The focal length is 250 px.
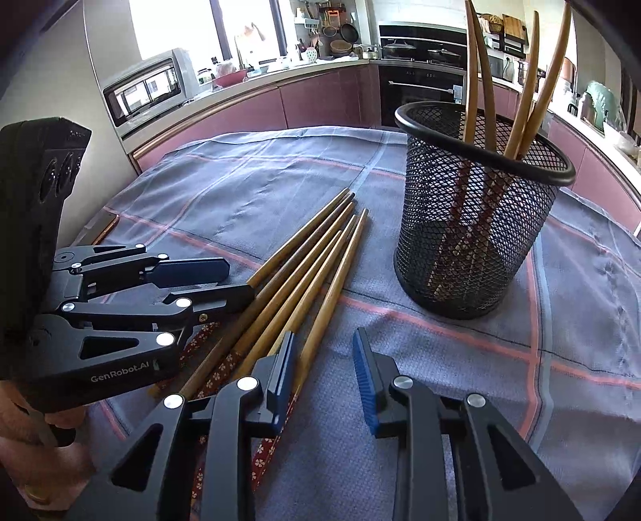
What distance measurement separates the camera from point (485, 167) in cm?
6.3

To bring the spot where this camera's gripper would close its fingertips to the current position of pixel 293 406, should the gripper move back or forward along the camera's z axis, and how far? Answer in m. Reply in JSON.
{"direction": "back", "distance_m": 0.020}

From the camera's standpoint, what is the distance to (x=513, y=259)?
90mm

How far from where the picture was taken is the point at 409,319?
0.423ft

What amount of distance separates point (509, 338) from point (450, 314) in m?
0.041

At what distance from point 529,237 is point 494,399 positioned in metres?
0.080

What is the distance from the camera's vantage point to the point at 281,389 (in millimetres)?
82

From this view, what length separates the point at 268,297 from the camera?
14.9cm

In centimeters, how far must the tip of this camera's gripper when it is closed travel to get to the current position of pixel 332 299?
2.8

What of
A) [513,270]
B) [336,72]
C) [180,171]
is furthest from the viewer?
[336,72]

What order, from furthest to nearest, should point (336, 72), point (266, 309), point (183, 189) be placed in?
point (336, 72) → point (183, 189) → point (266, 309)

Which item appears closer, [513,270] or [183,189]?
[513,270]

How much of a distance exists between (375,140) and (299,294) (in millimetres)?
234

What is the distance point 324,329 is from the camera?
0.133m

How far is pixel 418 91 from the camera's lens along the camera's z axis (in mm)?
1551

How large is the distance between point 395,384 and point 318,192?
7.33 inches

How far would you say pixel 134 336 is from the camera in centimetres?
7.3

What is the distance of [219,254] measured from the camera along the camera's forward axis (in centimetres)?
18.6

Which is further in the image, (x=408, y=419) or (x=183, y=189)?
(x=183, y=189)

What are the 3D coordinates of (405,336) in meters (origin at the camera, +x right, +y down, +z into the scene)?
(0.045, 0.031, 0.124)

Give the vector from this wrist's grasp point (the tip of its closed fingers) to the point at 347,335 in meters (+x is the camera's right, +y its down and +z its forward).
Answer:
(0.012, -0.006, 0.001)

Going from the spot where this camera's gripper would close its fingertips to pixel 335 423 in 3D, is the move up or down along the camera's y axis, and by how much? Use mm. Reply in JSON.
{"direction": "down", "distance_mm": 32}

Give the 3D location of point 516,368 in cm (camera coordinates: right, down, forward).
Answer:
(10.6, 4.9, 9.7)

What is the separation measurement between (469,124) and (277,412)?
162 mm

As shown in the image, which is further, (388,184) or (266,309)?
(388,184)

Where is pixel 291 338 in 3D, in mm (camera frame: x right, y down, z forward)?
(-15, 29, 116)

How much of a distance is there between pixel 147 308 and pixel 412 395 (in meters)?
0.113
